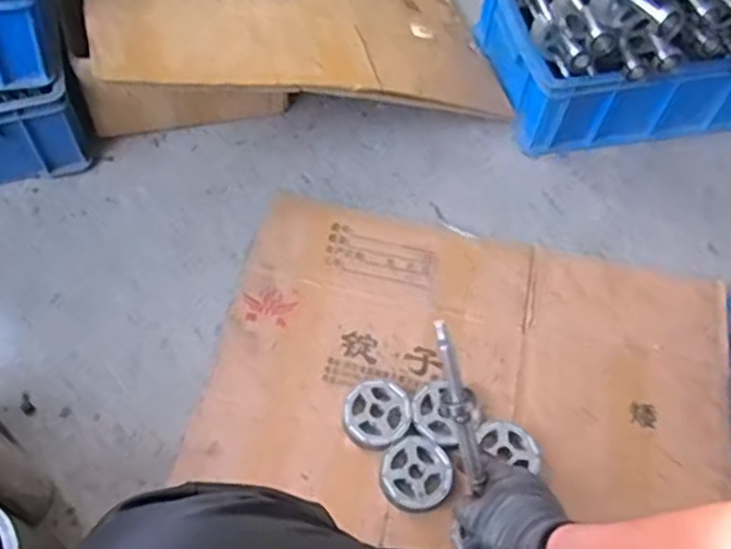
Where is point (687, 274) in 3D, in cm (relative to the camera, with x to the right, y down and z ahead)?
(44.0, 0.1, 98.9)

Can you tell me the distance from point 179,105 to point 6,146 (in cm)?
24.7

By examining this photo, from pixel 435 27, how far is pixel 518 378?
1.989ft

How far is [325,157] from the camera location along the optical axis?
3.456 ft

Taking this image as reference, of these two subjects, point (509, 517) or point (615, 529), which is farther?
point (509, 517)

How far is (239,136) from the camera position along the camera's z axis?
1.062m

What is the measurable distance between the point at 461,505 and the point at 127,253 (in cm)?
54.6

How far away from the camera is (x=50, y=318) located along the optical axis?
88.9 centimetres

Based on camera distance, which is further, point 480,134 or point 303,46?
point 480,134

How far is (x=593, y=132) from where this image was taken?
1099 millimetres

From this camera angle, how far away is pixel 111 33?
845 mm

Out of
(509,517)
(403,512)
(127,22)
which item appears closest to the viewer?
(509,517)

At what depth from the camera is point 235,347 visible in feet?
2.850

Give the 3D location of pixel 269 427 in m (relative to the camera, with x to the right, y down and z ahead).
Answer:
(-0.114, 0.180, 0.827)

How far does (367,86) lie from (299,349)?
14.18 inches

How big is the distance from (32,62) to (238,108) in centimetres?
30.1

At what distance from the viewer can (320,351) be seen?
87.7 cm

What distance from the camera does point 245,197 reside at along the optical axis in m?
1.012

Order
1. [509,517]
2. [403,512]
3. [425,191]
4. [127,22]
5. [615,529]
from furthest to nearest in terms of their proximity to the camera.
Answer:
[425,191] > [127,22] > [403,512] > [509,517] > [615,529]

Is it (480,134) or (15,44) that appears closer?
(15,44)

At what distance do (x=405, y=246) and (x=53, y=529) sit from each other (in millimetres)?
546

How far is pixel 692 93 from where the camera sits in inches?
43.14

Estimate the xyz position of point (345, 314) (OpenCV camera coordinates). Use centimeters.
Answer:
(-2.6, 5.2, 90.5)
